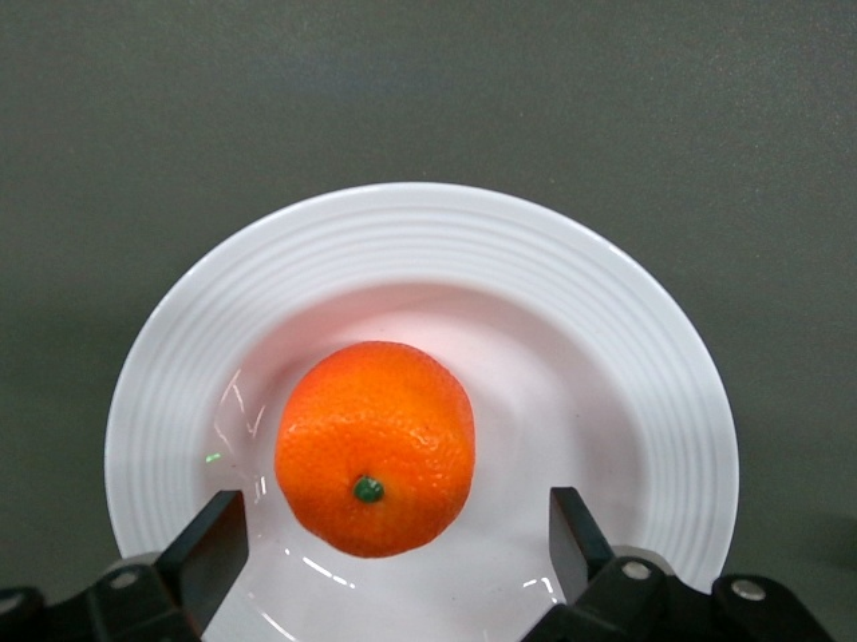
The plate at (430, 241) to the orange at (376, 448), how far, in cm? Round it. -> 7 centimetres
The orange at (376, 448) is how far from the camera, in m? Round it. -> 0.14 metres
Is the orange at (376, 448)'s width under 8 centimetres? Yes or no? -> yes
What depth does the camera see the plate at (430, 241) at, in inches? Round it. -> 7 inches
